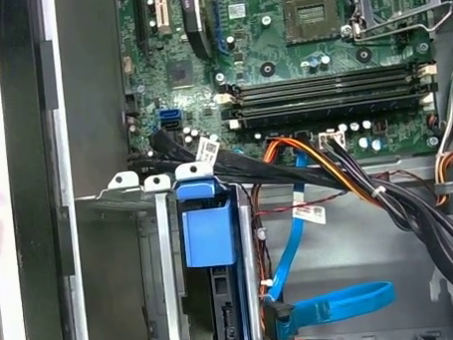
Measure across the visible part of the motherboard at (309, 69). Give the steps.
Actual span: about 23.8 cm
Edge pixels: (123, 69), (434, 69)
Span in pixels = 434 - 123 = 311 px
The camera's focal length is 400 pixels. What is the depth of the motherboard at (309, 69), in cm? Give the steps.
Distance = focal length * actual span / span in pixels = 400 * 23.8 / 311 = 30.6 cm
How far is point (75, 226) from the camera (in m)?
0.179
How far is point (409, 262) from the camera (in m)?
0.319
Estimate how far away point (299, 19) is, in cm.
31.1
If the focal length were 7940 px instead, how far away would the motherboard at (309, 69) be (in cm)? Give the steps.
Distance = focal length * actual span / span in pixels = 7940 * 23.8 / 311 = 607.6 cm
